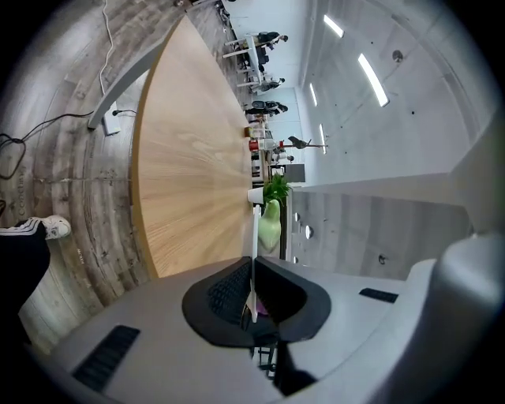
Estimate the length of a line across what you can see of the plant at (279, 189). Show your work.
Actual size ~ 15.1 cm
Edge pixels: (263, 189), (289, 190)
Size in pixels = sqrt((289 - 263)**2 + (190 - 189)**2) = 26 px
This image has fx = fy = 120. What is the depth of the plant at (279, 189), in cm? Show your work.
Distance = focal length * actual size / size in pixels = 120 * 15.1 / 26 = 69.7 cm
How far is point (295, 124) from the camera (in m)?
4.704
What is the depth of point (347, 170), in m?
3.582
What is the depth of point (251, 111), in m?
3.836
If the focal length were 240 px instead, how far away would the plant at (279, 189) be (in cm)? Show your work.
Distance = focal length * actual size / size in pixels = 240 * 15.1 / 26 = 139.4 cm
